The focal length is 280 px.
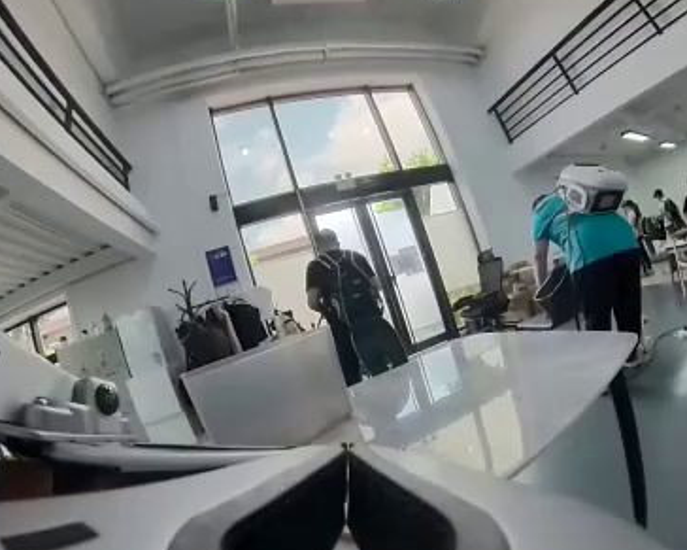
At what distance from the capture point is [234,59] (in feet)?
11.468

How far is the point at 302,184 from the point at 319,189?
272mm

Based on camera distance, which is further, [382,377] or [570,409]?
[382,377]

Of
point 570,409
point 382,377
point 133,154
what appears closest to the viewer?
point 570,409

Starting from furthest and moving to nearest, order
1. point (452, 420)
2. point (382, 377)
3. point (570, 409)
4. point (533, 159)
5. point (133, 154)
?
point (533, 159)
point (133, 154)
point (382, 377)
point (452, 420)
point (570, 409)

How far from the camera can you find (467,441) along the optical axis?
0.404 m

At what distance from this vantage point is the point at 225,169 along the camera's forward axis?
389.3 cm

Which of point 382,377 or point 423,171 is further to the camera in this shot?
point 423,171

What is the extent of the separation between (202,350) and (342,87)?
4669 mm

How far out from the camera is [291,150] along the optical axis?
419.8 centimetres

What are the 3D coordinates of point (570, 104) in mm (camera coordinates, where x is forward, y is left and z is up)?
(3271, -3325, 2607)

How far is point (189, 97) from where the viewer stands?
370.7 cm

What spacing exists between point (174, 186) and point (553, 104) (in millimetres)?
5842

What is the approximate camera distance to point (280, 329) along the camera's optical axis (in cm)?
315.1

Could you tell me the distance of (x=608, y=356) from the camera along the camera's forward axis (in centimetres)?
45.9

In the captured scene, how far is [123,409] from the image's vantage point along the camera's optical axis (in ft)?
8.063

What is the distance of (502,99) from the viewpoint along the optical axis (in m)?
4.440

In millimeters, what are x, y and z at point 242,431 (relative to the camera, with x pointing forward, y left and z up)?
(530, 216, -327)

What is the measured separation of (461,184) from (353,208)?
191.1cm

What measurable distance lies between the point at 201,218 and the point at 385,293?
2723mm

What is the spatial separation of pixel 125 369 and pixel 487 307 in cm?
432.0

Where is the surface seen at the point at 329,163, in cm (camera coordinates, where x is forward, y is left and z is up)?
(429.2, 21.8, 171.9)

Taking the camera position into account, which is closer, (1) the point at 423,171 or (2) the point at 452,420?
(2) the point at 452,420
